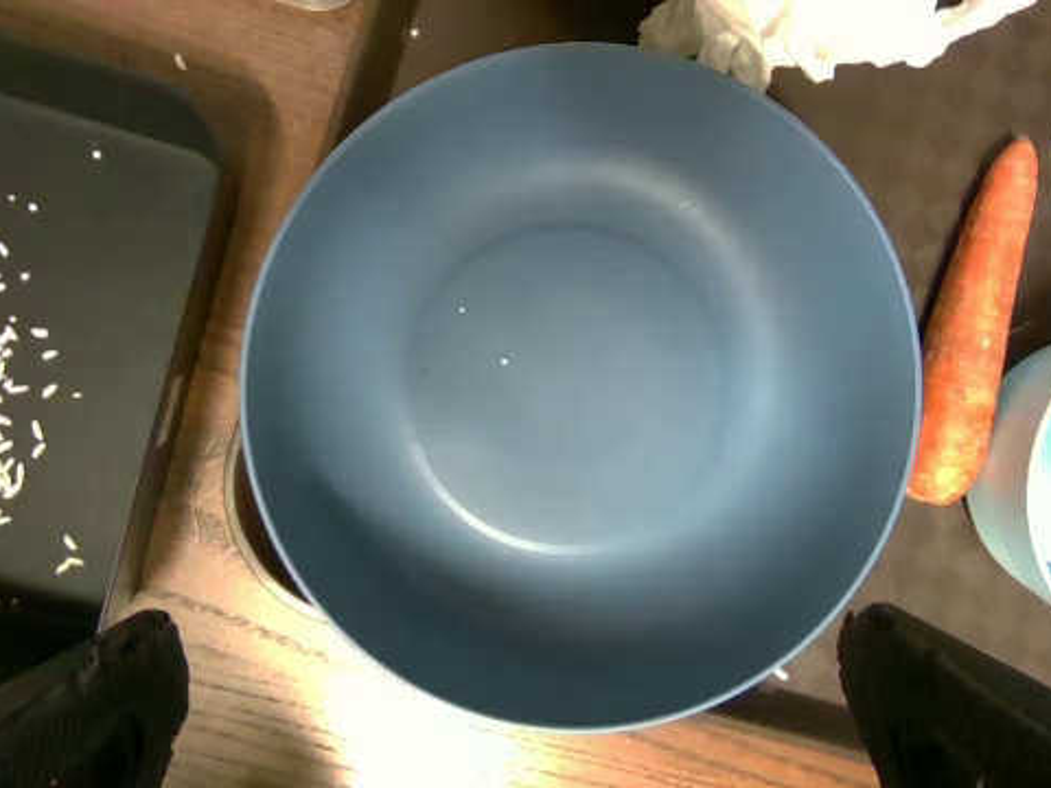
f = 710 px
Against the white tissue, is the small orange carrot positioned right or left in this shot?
right

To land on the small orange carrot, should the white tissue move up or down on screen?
down

